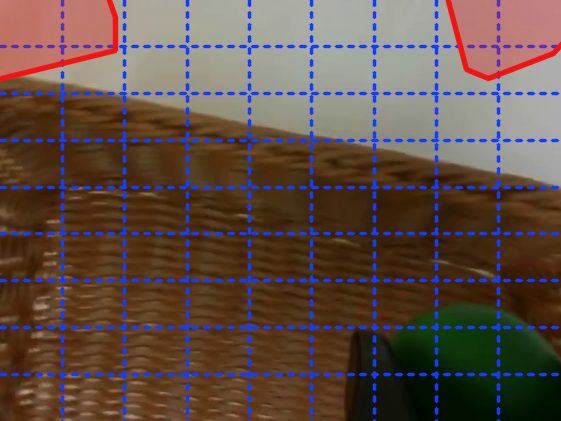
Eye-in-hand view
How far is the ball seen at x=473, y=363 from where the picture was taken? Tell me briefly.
It's roughly 11.1 cm from the lens.
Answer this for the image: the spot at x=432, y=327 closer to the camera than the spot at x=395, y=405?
no
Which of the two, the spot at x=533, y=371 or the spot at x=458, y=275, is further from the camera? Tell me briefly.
That would be the spot at x=458, y=275.
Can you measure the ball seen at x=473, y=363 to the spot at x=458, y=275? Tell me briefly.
roughly 17.4 cm
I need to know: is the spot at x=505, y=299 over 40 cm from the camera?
no
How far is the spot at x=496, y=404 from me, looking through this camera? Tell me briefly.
Approximately 10.7 cm.
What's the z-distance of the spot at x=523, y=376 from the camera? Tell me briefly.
The camera is 11.0 cm from the spot at x=523, y=376.
